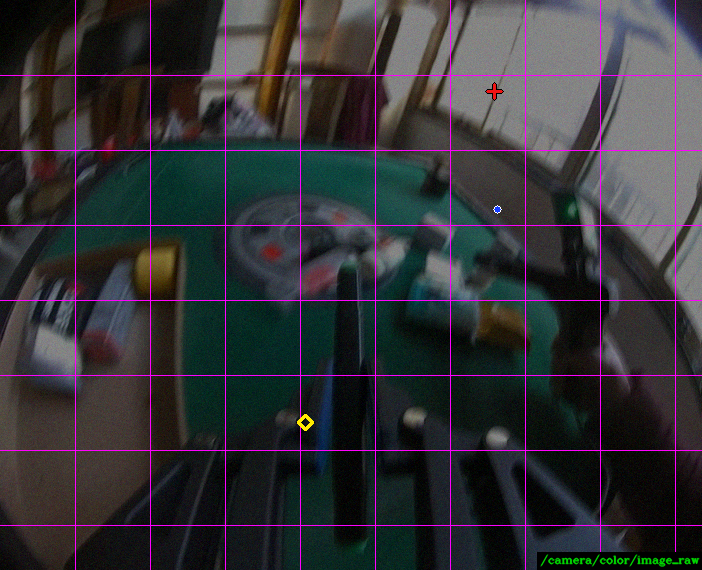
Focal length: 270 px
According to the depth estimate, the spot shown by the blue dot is 48 in from the camera.
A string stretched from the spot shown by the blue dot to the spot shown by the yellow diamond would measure 58 in.
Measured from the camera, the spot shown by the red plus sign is 44 in away.
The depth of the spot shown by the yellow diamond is 3 in.
